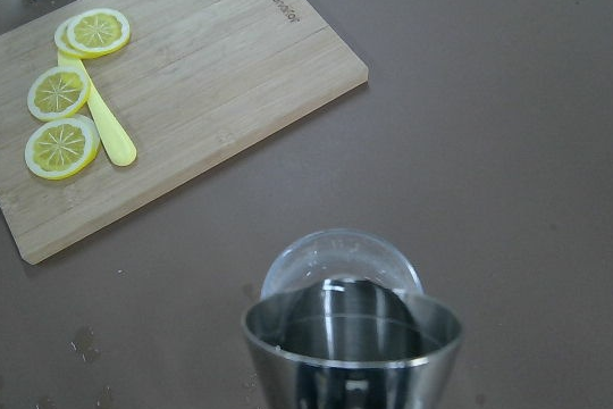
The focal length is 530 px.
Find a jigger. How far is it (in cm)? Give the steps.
Position in the image: (353, 350)
Edge pixels: (243, 328), (437, 399)
Span in pixels = sqrt((437 - 243)**2 + (399 - 328)**2) = 207 px
Physical span ~ 8.4 cm
Distance from the camera = focal length * physical span / span in pixels = 530 * 8.4 / 207 = 21.5 cm
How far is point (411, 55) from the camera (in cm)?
49.8
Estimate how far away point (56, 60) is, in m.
0.491
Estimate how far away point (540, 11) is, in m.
0.515
